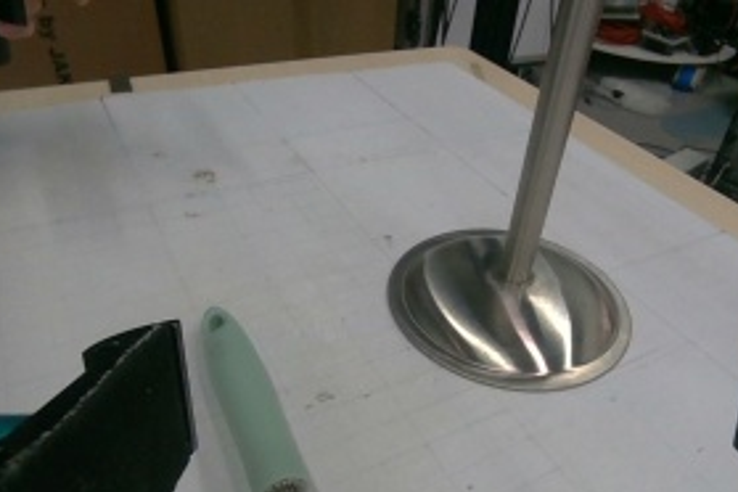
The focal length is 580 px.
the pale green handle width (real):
2.1 centimetres
